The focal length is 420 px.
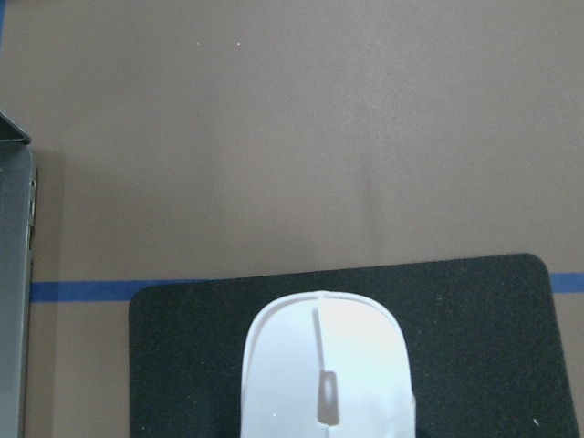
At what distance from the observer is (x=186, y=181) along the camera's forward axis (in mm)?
215

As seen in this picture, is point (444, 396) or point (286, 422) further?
point (444, 396)

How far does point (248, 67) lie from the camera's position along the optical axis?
0.749 feet

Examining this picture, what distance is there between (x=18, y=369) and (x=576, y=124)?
0.985 feet

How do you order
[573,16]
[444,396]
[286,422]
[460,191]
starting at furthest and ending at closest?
[573,16] → [460,191] → [444,396] → [286,422]

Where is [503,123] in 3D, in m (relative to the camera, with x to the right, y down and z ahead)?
(0.112, -0.051, 0.224)

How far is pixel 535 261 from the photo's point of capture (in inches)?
8.22

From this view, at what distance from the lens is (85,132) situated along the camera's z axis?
21.9cm

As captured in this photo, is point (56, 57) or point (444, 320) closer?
point (444, 320)

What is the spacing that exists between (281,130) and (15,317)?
15.5 cm

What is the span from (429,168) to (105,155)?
16.7 centimetres

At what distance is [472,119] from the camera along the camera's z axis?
0.22 m

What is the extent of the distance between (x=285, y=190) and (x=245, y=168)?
2.4 centimetres

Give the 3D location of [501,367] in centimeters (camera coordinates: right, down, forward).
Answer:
(9.8, 6.9, 19.8)

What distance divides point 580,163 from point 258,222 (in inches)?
6.69

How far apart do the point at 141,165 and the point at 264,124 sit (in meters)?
0.07

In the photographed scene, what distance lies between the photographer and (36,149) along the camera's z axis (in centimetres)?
21.7

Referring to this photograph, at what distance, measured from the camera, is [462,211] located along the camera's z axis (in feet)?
0.70

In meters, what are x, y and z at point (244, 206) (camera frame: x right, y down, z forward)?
(-0.024, -0.007, 0.213)

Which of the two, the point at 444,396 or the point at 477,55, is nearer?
the point at 444,396

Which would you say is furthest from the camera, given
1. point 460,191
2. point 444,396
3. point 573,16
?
point 573,16

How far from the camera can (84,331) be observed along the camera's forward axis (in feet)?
0.66

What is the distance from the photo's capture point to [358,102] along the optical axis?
225mm
